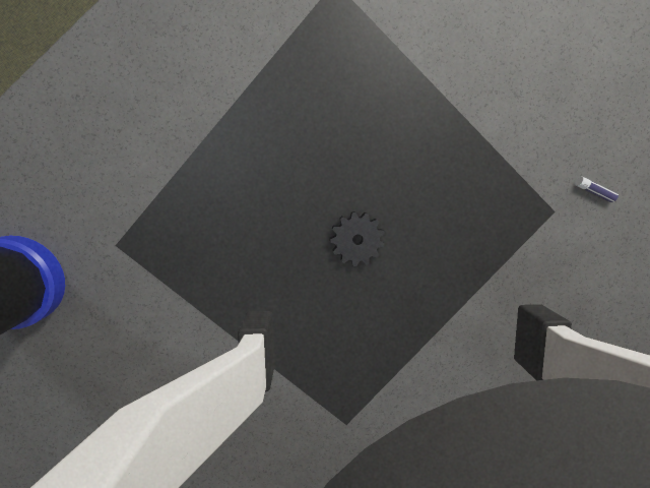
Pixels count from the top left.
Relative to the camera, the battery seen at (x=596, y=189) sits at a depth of 393 mm.
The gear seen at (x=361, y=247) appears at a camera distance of 389 mm.
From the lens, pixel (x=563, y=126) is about 389 mm away.
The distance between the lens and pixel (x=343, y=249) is 388 mm.
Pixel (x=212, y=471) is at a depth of 439 mm.
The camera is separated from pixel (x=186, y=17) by 348 mm.
